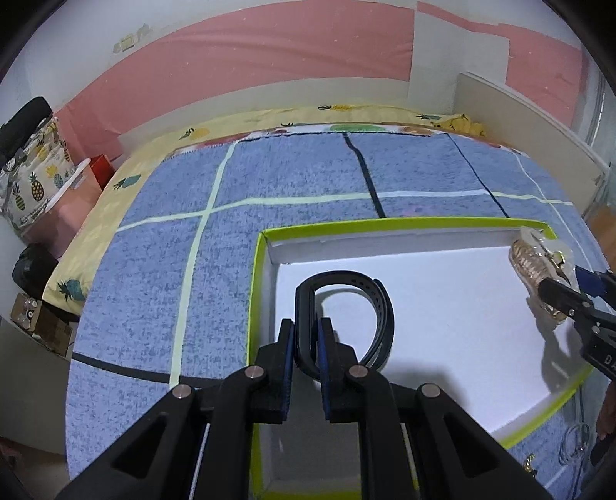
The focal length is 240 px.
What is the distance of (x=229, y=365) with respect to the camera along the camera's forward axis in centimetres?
12.8

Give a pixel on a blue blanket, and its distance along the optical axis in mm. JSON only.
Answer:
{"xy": [162, 269], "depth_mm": 175}

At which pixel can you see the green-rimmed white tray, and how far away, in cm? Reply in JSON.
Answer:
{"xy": [257, 292], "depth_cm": 12.8}

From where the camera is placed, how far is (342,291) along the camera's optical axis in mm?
153

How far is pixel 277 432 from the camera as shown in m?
0.103

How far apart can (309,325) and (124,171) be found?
1312 mm

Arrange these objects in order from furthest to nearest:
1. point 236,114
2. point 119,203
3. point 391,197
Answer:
point 236,114
point 119,203
point 391,197

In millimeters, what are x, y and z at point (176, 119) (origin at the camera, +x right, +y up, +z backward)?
(-712, 807, -994)

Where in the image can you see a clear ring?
(574,446)

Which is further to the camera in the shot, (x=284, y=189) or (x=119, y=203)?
(x=119, y=203)

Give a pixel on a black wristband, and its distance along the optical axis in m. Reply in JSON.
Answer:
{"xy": [370, 304], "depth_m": 0.146}

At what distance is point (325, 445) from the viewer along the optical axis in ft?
0.320

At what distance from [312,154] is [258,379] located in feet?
0.818

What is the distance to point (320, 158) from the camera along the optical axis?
0.248 metres

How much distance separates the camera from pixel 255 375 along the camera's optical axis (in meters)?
0.071

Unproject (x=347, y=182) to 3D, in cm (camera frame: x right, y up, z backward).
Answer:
(4.2, 8.1, -22.1)

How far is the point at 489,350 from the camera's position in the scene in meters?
0.115

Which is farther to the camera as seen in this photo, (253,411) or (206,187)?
(206,187)

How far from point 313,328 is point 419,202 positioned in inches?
6.38

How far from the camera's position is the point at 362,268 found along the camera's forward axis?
0.526 feet

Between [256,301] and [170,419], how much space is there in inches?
3.14
